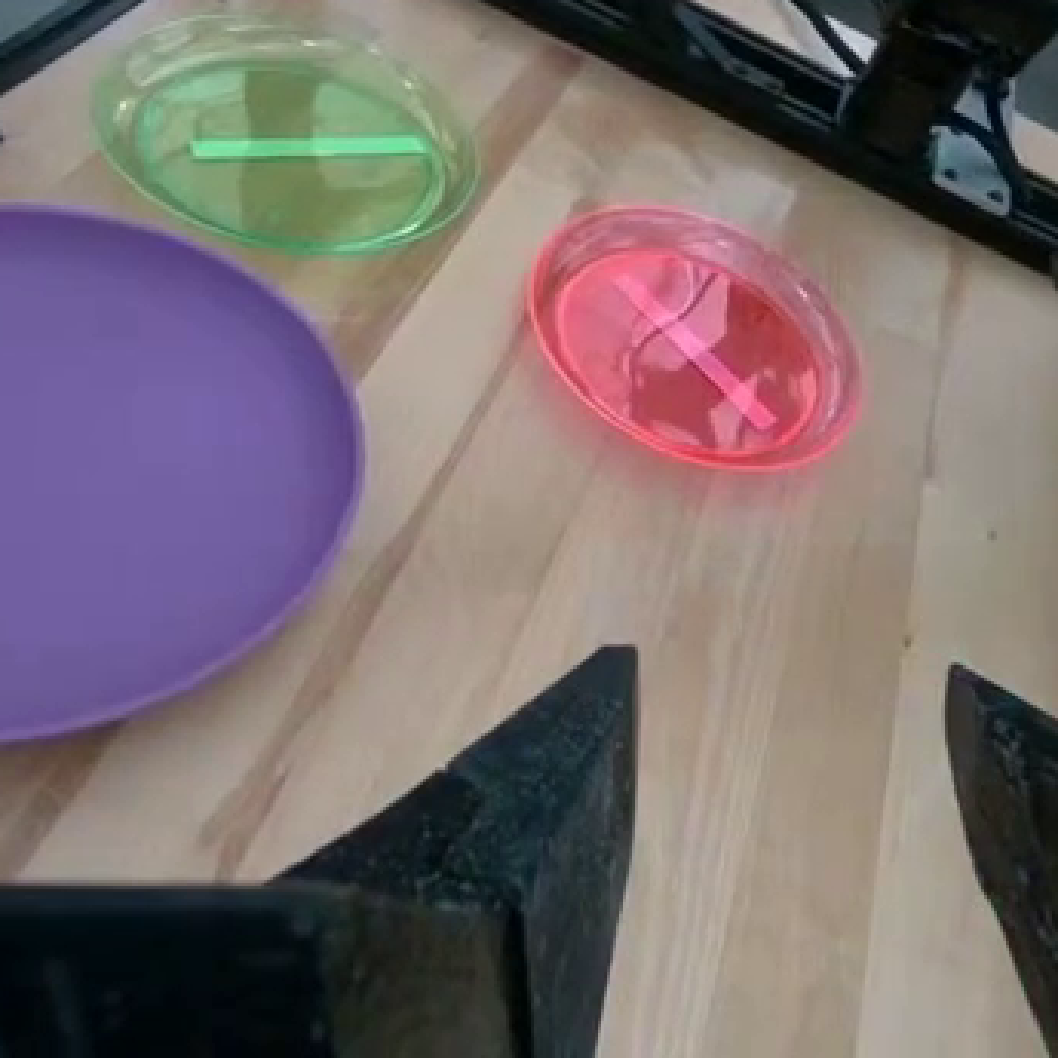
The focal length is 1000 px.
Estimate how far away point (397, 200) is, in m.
0.437
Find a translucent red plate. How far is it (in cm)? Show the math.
Location: (688, 332)
Opposite edges: (545, 246), (844, 433)
Size in the image = sqrt((844 - 545)**2 + (433 - 246)**2) = 353 px
Actual size ~ 15.8 cm
Depth = focal length * actual size / size in the image = 1000 * 15.8 / 353 = 44.8 cm
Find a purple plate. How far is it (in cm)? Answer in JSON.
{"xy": [35, 440], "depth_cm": 31.1}
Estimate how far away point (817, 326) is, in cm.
48.2
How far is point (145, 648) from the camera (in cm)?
28.2
